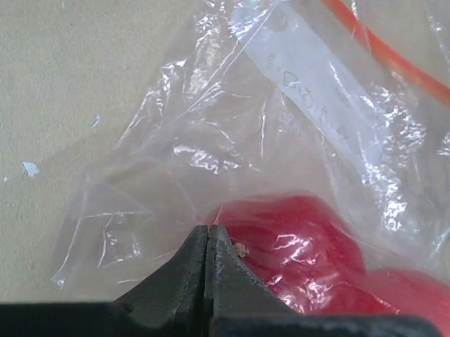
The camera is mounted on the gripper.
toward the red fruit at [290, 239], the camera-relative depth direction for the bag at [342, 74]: closer
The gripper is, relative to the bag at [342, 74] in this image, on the left.
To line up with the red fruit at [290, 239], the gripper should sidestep right.
